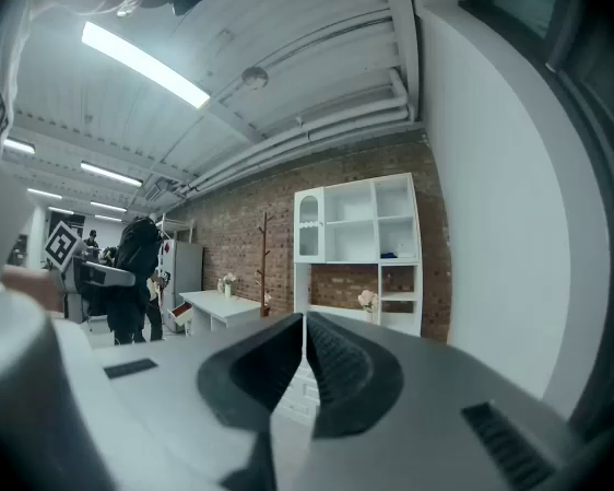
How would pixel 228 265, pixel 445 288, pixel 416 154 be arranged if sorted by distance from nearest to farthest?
pixel 445 288 < pixel 416 154 < pixel 228 265

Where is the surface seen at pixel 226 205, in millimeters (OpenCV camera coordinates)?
(-1334, -659, 2516)

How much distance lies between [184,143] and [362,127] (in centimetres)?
252.0

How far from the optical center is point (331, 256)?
143.8 cm

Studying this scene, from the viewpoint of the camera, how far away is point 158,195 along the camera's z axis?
2.956 meters

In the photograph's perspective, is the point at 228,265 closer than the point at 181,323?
No

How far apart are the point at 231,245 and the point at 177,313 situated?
1207 millimetres

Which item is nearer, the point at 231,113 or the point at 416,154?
the point at 416,154

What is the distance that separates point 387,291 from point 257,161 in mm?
2082

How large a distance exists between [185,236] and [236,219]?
1841mm

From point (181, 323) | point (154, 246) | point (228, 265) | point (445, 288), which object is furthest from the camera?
point (228, 265)

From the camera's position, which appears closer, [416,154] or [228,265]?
[416,154]

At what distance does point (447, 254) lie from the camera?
116.3cm

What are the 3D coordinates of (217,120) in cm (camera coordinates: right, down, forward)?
(-98.8, -136.8, 140.0)

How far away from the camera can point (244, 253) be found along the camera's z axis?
87.09 inches

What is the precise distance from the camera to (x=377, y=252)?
1.145 meters

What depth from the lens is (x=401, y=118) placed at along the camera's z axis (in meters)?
1.130

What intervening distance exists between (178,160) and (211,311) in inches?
105.14

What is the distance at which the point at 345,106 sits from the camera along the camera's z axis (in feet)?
4.801

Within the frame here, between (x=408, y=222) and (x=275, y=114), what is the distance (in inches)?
73.06

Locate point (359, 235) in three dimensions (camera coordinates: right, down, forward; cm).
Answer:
(47.8, -8.5, 145.1)

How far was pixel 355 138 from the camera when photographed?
1571mm

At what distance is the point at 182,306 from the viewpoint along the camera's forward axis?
1.907m
